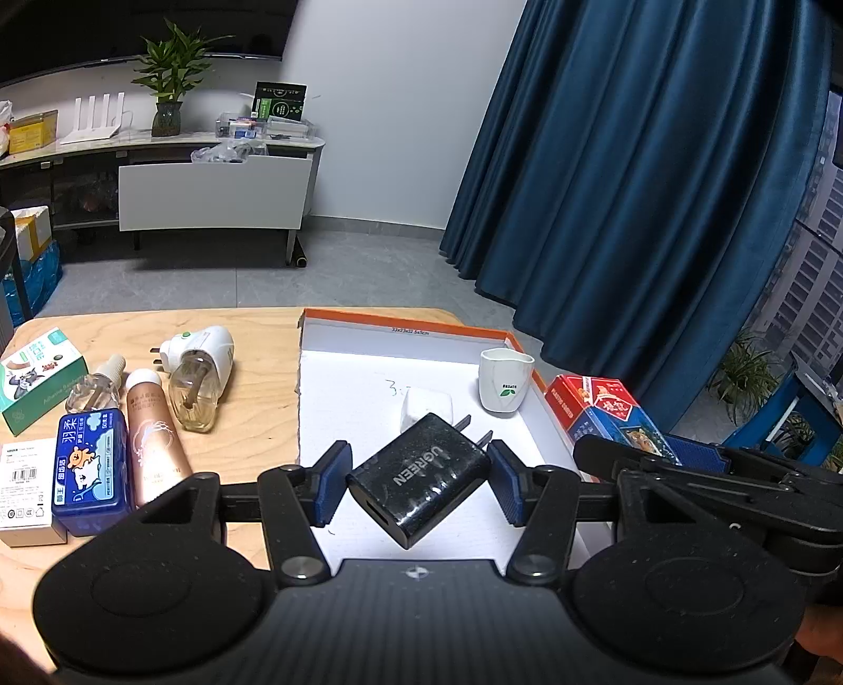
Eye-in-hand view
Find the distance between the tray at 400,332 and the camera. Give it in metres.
0.394 metres

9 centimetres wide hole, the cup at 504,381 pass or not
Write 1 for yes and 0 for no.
1

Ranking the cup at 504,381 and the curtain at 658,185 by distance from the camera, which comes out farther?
The curtain

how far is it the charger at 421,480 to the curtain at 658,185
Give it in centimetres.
113.7 centimetres

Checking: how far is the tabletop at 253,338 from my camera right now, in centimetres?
37.6 centimetres

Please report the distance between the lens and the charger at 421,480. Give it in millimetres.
132 millimetres

